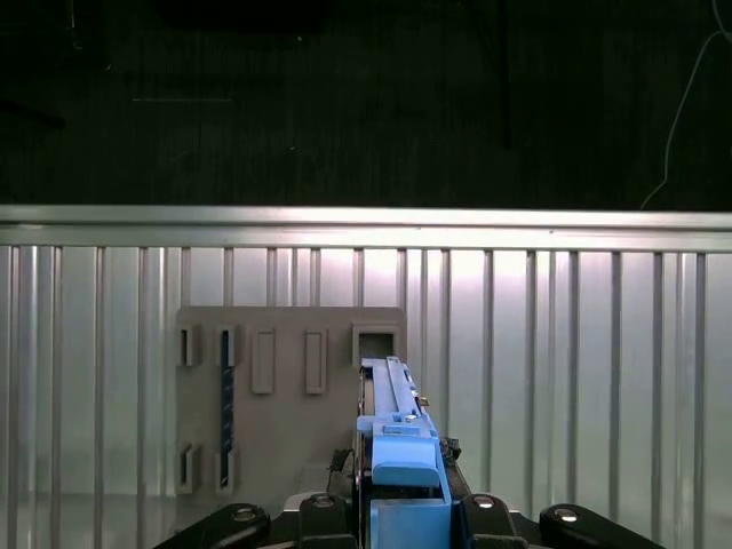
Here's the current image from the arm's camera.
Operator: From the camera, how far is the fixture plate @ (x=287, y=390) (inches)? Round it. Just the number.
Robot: 16
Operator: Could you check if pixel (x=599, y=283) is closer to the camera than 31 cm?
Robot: No.
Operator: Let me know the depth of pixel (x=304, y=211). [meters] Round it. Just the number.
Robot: 0.41
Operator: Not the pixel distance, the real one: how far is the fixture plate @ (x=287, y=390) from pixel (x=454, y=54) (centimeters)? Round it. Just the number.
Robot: 114
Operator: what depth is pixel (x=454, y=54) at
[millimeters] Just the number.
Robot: 1236
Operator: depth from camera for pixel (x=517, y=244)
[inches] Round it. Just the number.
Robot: 16
